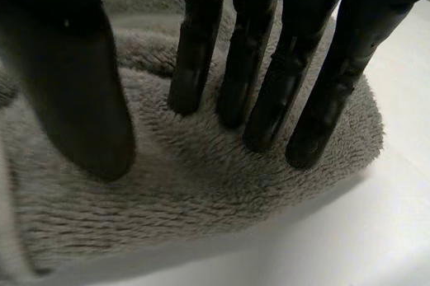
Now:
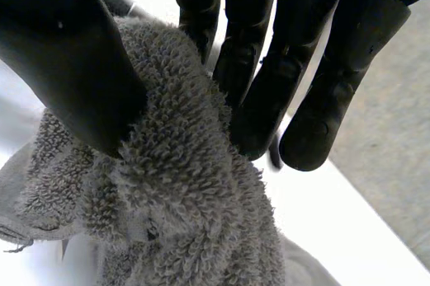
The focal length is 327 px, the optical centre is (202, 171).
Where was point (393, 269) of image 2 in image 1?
out of view
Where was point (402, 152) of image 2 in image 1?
out of view
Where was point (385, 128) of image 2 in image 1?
out of view
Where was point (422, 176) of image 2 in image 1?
out of view
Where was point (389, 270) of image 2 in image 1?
out of view
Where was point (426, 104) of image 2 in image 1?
out of view
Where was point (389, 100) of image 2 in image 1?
out of view
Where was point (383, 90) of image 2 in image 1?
out of view
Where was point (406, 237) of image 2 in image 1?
out of view
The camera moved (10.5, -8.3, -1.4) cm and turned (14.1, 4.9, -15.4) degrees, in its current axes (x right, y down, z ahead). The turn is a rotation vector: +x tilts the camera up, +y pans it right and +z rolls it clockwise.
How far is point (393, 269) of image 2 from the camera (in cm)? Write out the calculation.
Match in image 1: out of view, so can't triangulate
Depth ≈ 55.1 cm
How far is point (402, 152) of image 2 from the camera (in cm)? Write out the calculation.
Match in image 1: out of view, so can't triangulate
Depth ≈ 68.6 cm
